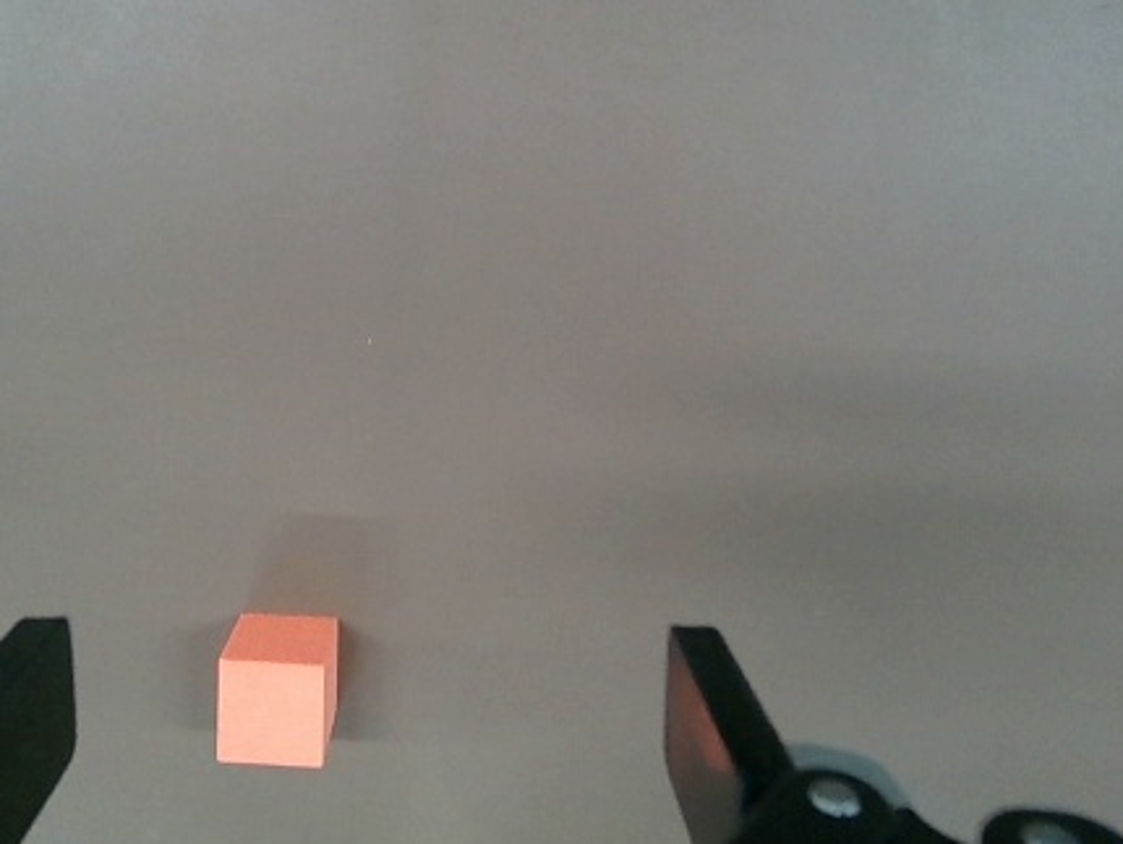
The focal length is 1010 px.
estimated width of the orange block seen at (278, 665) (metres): 0.06
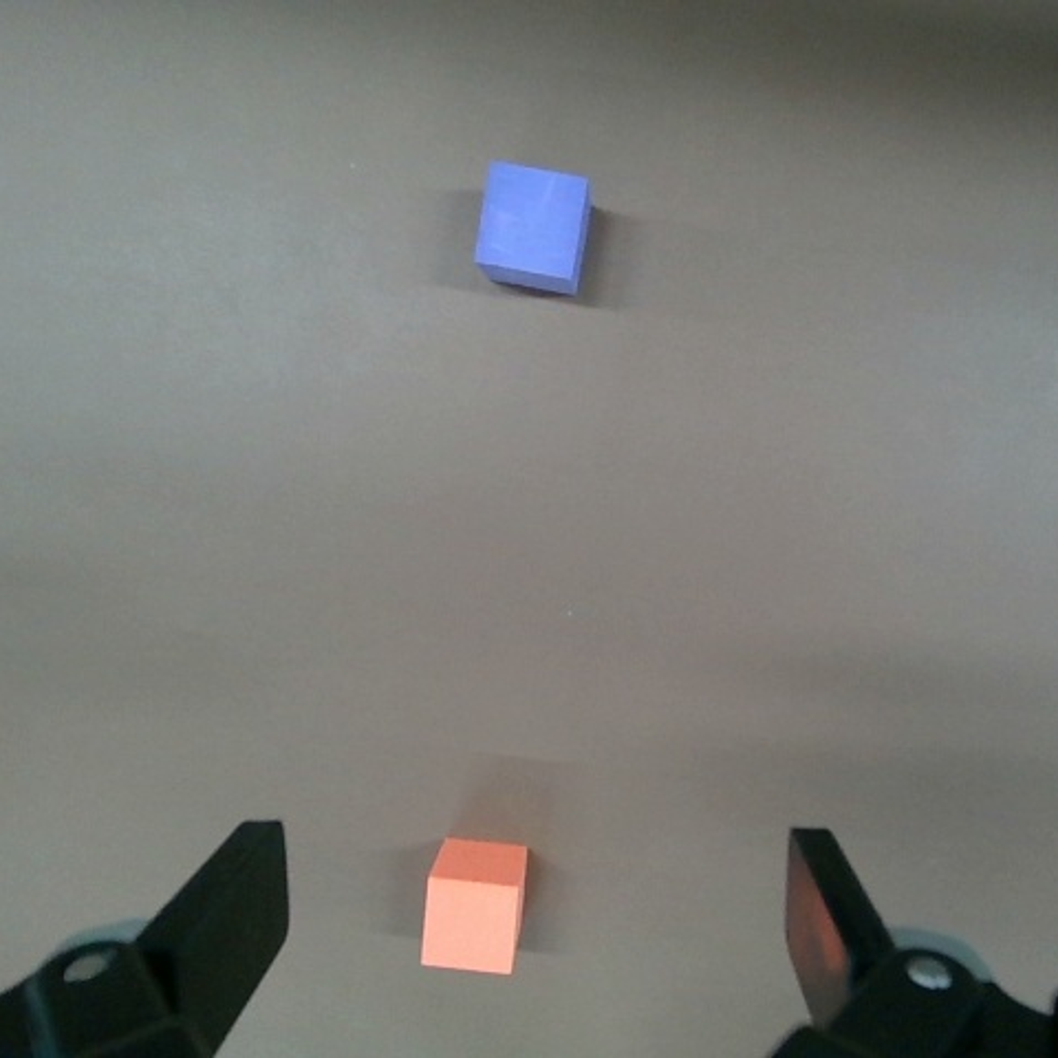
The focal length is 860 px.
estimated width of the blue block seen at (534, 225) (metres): 0.06
